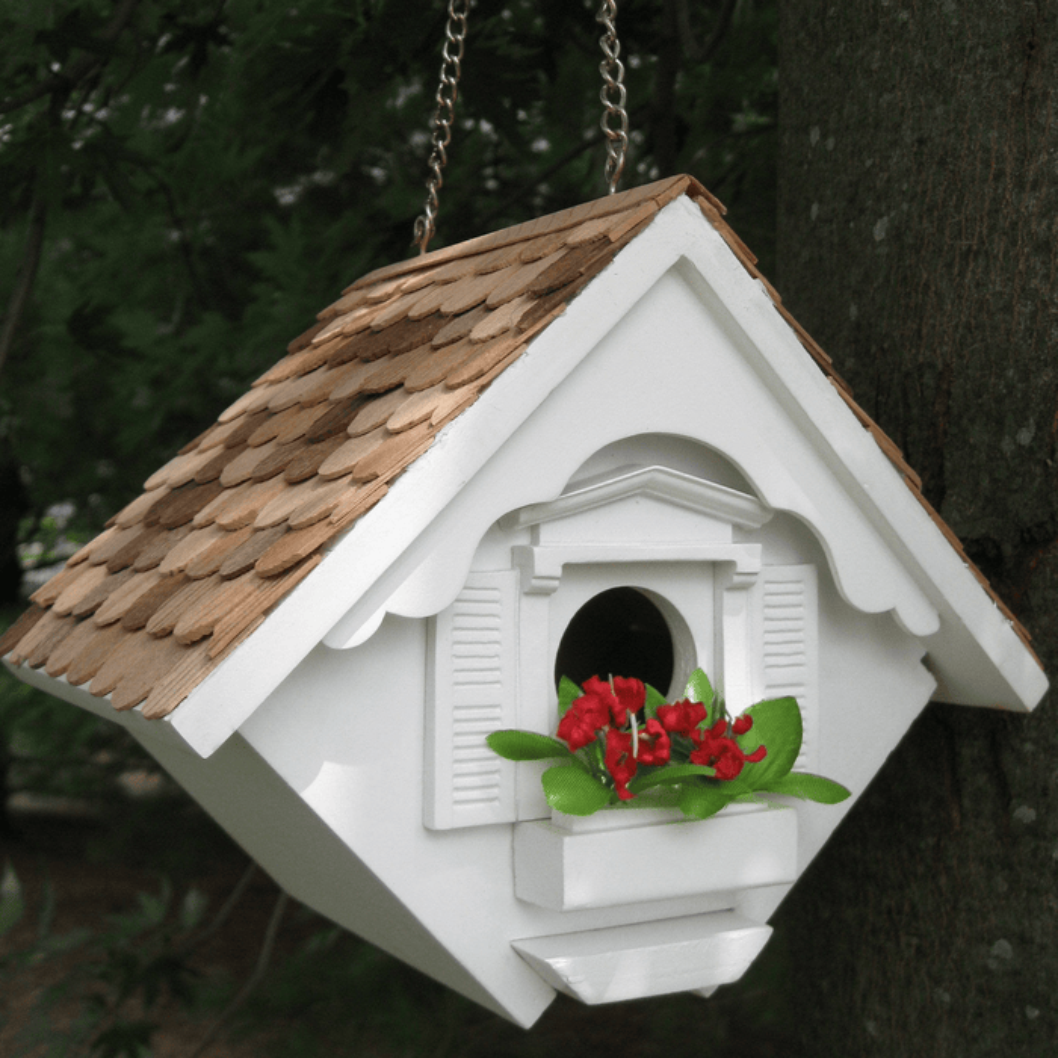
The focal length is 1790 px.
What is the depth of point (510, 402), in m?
0.45
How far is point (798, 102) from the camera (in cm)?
59.5
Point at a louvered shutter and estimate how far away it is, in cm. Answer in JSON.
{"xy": [472, 706], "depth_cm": 46.4}
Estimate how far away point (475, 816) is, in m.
0.46
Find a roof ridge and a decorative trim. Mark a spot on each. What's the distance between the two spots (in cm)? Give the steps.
Roof ridge: pixel (543, 225), depth ~ 50.8 cm
Decorative trim: pixel (652, 488), depth ~ 47.8 cm
Offset across the image ~ 8.0 cm
Depth offset = 50.8 - 47.8 = 3.0 cm
Distance = sqrt(offset across the image**2 + depth offset**2) = sqrt(8.0**2 + 3.0**2) = 8.5 cm
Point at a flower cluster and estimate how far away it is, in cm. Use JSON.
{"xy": [665, 748], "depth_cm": 45.8}
